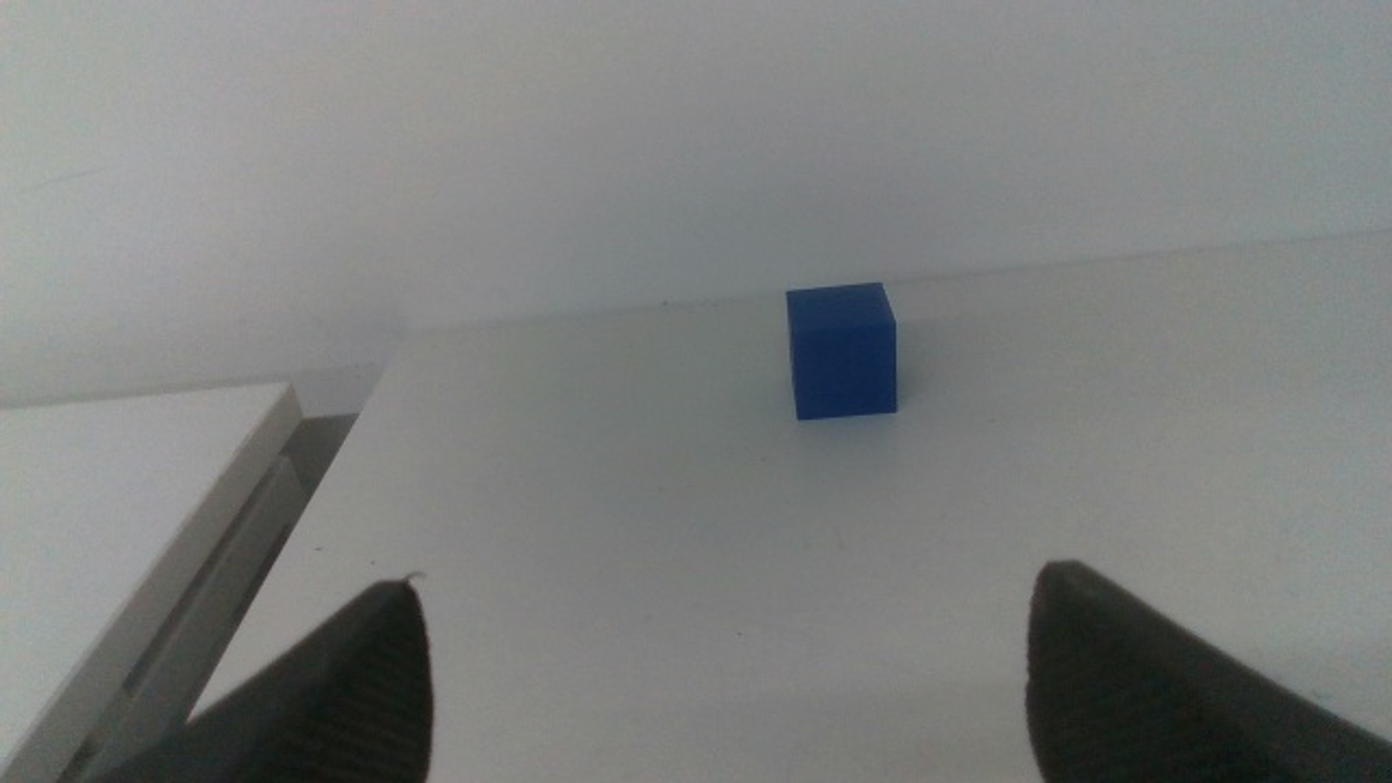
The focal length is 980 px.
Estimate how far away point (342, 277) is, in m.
0.65
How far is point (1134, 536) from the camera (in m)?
0.41
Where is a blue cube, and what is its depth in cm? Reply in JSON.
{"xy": [838, 316], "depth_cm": 49.2}
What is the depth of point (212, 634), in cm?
50.2
